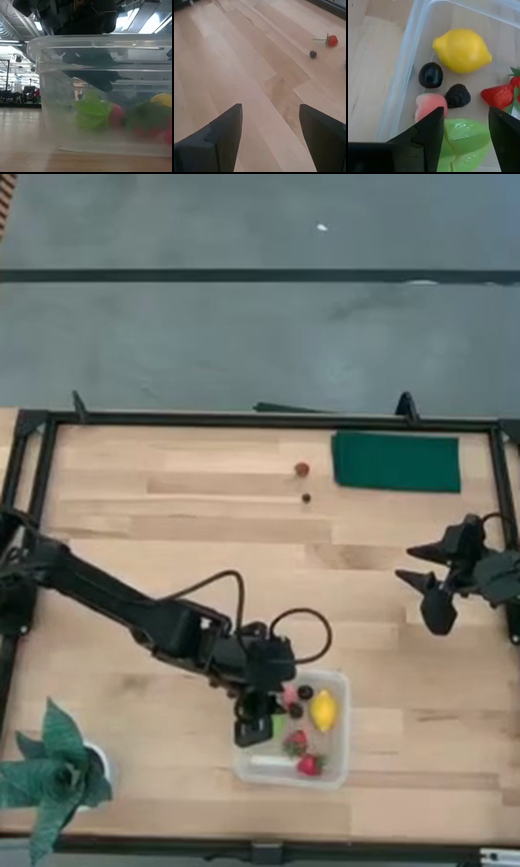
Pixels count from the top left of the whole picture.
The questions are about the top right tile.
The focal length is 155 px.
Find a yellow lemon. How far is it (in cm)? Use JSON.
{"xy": [462, 50], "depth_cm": 14.1}
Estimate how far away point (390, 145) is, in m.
0.038
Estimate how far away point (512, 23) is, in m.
0.227
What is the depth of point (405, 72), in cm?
16.1
